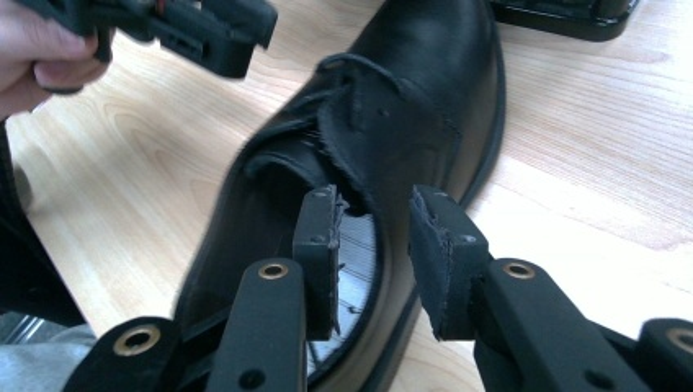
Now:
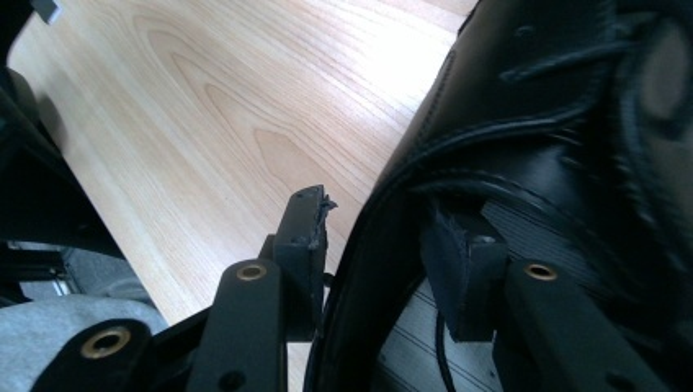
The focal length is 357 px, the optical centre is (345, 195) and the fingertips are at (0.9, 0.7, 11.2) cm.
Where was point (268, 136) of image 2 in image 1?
[202, 185]
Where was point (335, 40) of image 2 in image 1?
[253, 114]
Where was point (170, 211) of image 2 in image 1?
[117, 250]
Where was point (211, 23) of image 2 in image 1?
[165, 107]
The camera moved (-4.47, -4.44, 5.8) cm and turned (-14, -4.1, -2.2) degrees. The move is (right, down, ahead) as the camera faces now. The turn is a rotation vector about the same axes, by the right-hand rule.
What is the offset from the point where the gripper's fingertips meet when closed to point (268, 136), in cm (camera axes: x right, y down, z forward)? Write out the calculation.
In image 1: (202, 185)
Lens distortion: small
With the camera's turn undone = (202, 185) rotated by (14, 4.1, 2.2) degrees = (228, 92)
Shift in y = 92 − 136 = -44 px
Pixels from centre = 92 − 195 = -103 px
Depth = (focal length × move down − pixels from centre × move ahead) ÷ shift = (357 × (-4.44) − (-103) × 5.8) ÷ (-44) = (-1585.08 − (-597.4)) ÷ (-44) = -987.68 ÷ (-44) = 22.4 cm
Right of the camera = (x − centre x) × depth ÷ focal length = (268 − 345) × 22.4 ÷ 357 = -4.8 cm
Down from the camera = (y − centre y) × depth ÷ focal length = (136 − 195) × 22.4 ÷ 357 = -3.7 cm
From the fingertips = (right, down, depth) − fingertips = (-4.8, -3.7, 22.4) − (0.9, 0.7, 11.2) = (-5.7, -4.4, 11.2) cm
Would the fingertips close on that exact spot? no
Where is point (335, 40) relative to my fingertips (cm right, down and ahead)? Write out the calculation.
In image 1: (253, 114)
Lens distortion: small
With the camera's turn undone = (253, 114) rotated by (14, 4.1, 2.2) degrees = (278, 14)
Shift in x = 278 − 335 = -57 px
Pixels from centre = 278 − 345 = -67 px
Depth = (focal length × move right − pixels from centre × move ahead) ÷ shift = (357 × (-4.47) − (-67) × 5.8) ÷ (-57) = (-1595.79 − (-388.6)) ÷ (-57) = -1207.19 ÷ (-57) = 21.2 cm
Right of the camera = (x − centre x) × depth ÷ focal length = (335 − 345) × 21.2 ÷ 357 = -0.6 cm
Down from the camera = (y − centre y) × depth ÷ focal length = (40 − 195) × 21.2 ÷ 357 = -9.2 cm
From the fingertips = (right, down, depth) − fingertips = (-0.6, -9.2, 21.2) − (0.9, 0.7, 11.2) = (-1.5, -9.9, 10.0) cm
Would the fingertips close on that exact spot? no
